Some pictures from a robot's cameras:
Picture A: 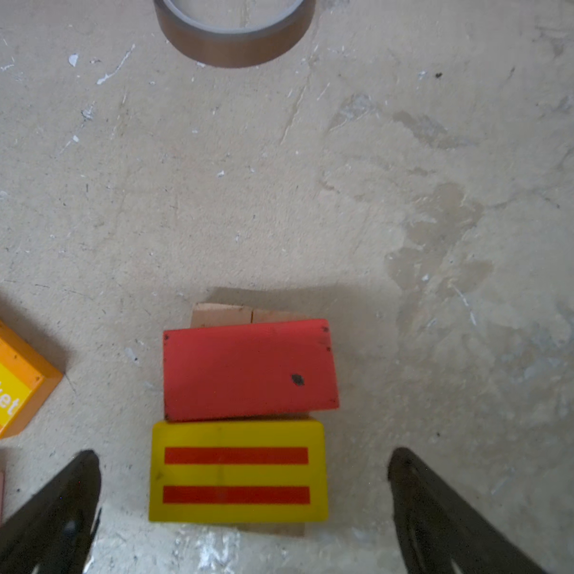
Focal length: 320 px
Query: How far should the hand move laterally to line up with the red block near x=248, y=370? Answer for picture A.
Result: 0.4cm right.
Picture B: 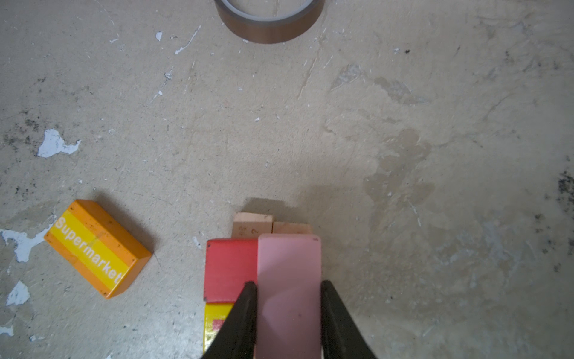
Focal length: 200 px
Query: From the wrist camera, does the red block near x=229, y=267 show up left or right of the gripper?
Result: Left.
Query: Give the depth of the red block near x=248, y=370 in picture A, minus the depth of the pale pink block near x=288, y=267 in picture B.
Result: 2.5cm.
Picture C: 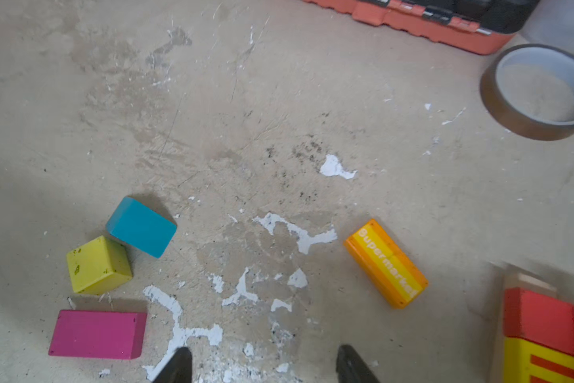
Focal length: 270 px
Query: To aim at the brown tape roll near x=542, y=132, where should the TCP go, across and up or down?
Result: 24.5cm right; 3.9cm up.
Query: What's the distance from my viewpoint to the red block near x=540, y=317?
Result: 16.6cm.
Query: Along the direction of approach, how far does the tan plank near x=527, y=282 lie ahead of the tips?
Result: 8.2cm.
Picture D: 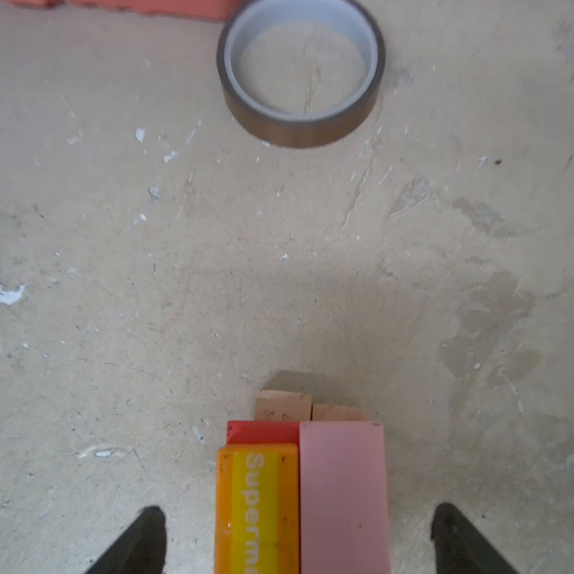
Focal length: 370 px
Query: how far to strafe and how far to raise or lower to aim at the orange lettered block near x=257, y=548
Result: 1.2cm left; 3.1cm down.
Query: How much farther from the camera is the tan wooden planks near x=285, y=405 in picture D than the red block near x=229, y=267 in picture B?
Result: 5.5cm.
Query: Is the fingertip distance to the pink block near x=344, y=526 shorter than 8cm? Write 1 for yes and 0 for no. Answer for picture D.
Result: 1
